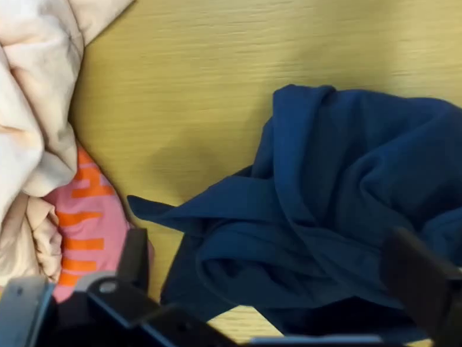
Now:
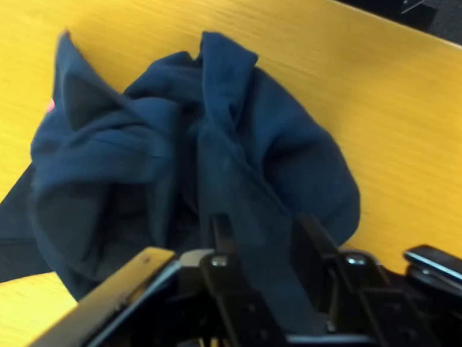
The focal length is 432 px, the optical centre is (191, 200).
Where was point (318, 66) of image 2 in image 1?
out of view
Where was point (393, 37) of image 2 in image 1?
out of view
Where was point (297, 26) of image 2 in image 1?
out of view
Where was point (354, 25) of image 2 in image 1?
out of view
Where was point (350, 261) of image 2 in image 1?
on the gripper
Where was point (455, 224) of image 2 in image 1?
out of view
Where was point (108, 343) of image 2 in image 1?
on the gripper
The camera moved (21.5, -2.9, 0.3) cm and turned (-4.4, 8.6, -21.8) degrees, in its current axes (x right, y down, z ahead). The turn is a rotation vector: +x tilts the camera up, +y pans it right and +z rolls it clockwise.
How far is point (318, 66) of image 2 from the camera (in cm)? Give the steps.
Same point in image 1: out of view, so can't triangulate
Depth ≈ 28.3 cm
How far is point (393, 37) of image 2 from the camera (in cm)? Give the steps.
Same point in image 1: out of view, so can't triangulate
Depth ≈ 27.8 cm
